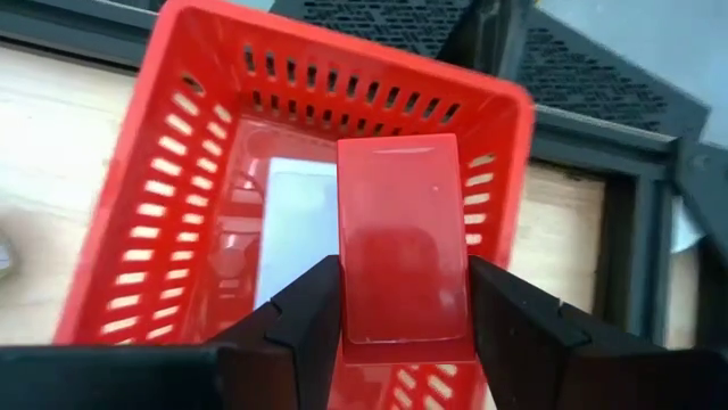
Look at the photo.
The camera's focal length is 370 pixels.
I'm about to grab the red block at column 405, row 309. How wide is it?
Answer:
Roughly 3.3 cm
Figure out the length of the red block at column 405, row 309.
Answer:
Roughly 6.0 cm
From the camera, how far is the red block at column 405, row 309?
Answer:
Roughly 9.5 cm
